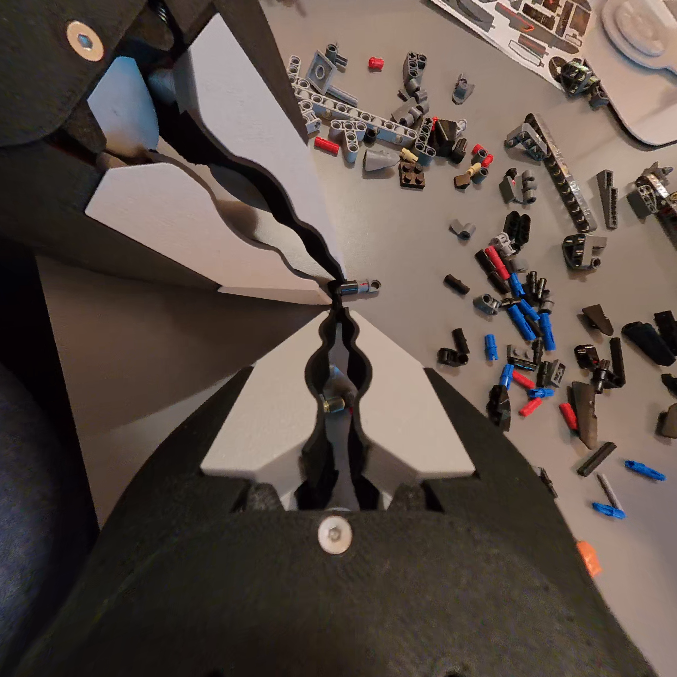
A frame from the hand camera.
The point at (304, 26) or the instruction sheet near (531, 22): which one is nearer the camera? The point at (304, 26).
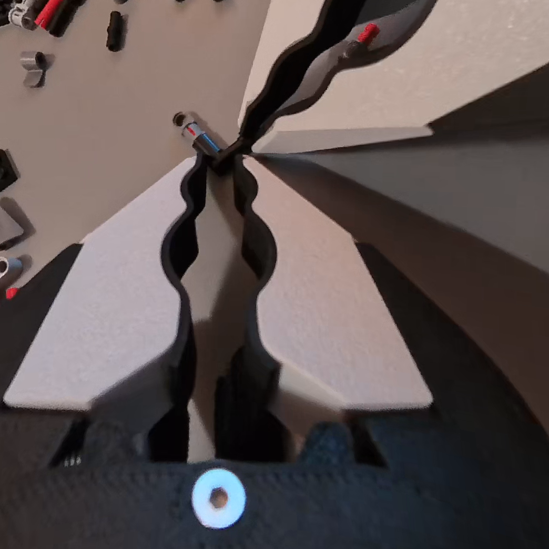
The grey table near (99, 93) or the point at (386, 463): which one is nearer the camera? The point at (386, 463).
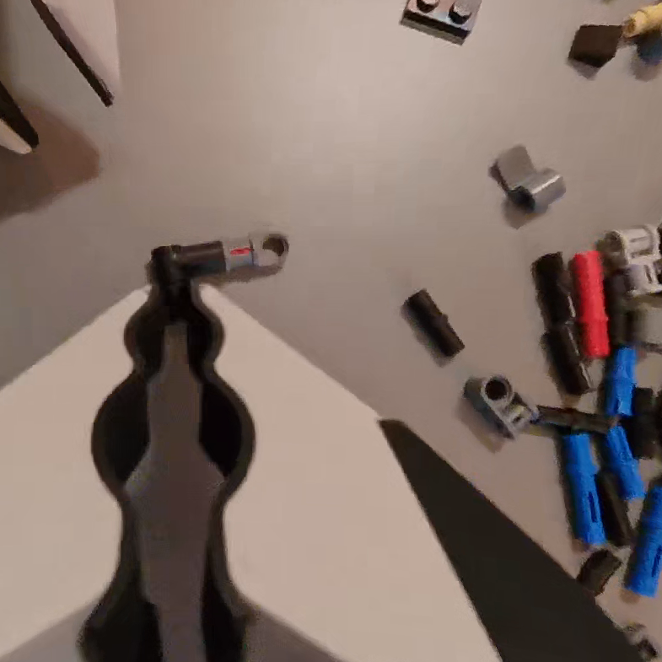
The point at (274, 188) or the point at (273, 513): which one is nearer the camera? The point at (273, 513).
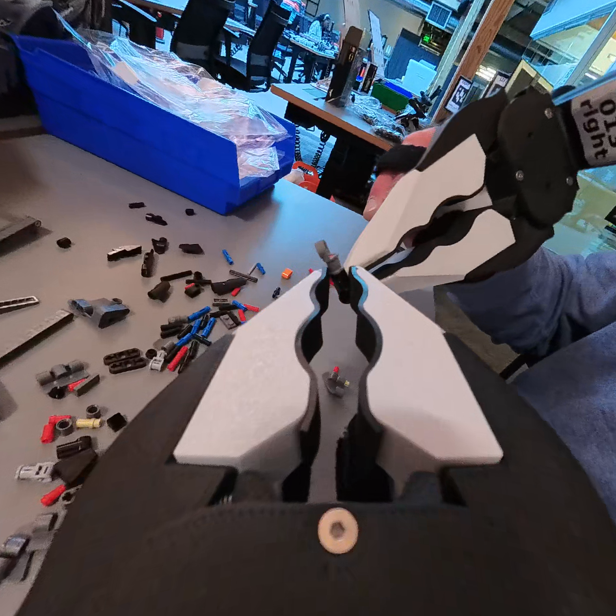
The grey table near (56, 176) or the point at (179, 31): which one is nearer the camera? The grey table near (56, 176).
